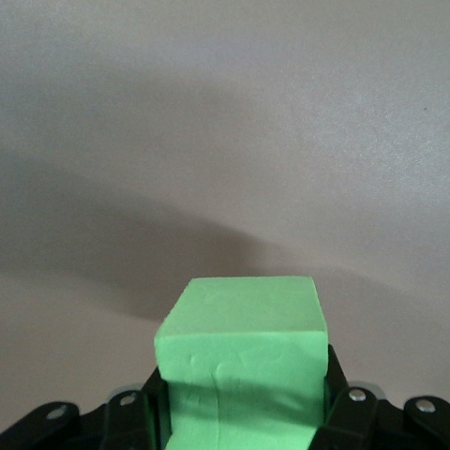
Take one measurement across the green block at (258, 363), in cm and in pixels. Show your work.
Actual size ≈ 5.7 cm
Endpoints: (157, 363), (326, 363)
Size in pixels = 326 − 157 = 169 px
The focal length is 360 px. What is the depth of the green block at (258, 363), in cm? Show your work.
Depth = focal length × actual size / size in pixels = 360 × 5.7 / 169 = 12.1 cm
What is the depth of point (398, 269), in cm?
23.9
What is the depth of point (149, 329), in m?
0.241
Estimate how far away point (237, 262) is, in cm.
23.0
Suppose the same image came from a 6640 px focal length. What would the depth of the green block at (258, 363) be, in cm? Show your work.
Depth = focal length × actual size / size in pixels = 6640 × 5.7 / 169 = 224.0 cm
